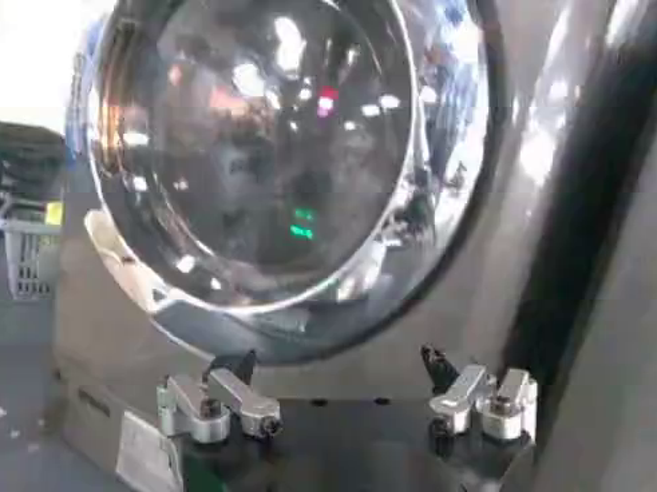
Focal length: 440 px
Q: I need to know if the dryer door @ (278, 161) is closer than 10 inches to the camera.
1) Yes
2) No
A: 2
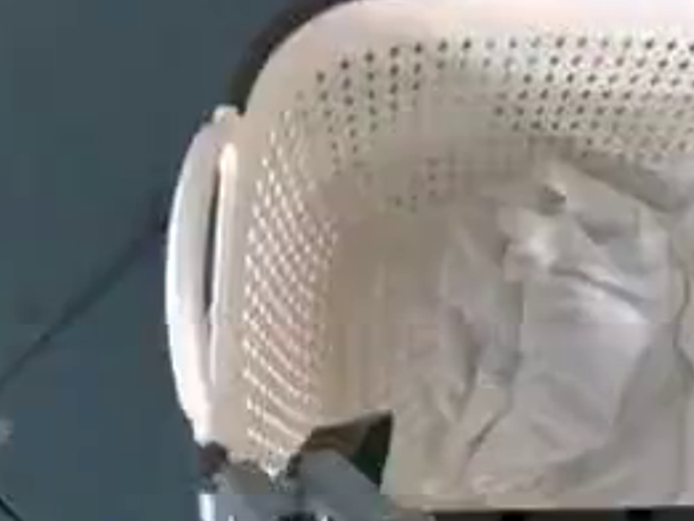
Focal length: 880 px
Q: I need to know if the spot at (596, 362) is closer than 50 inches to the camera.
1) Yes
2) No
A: 1
